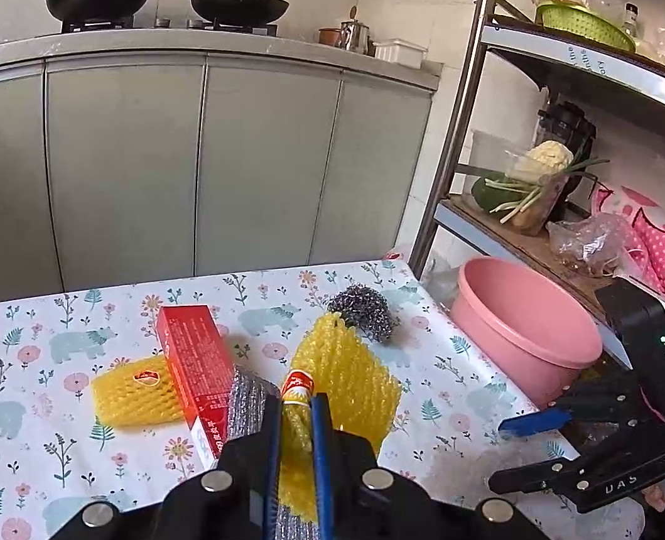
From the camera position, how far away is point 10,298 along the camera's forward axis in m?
0.796

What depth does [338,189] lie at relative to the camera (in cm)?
123.9

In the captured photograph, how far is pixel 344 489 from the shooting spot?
75 millimetres

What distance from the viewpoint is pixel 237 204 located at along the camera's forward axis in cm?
107.7

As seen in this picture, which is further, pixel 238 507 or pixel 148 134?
pixel 148 134

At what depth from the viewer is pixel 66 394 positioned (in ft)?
0.782

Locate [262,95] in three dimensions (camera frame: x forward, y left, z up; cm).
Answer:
(94.5, 17.6, 46.6)

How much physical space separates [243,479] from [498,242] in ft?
2.244

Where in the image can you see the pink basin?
(527, 329)

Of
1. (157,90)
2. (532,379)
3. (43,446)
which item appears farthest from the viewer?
(157,90)

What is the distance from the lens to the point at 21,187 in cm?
70.0

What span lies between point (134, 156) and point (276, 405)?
929mm

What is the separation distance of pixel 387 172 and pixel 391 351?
1.025m

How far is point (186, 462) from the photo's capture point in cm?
22.4

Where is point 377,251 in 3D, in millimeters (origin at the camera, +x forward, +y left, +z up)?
(1488, -174, 72)

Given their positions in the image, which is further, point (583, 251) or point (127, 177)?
point (127, 177)

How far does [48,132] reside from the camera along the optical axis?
0.686m

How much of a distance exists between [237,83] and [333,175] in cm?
43.0

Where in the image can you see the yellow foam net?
[351,380]
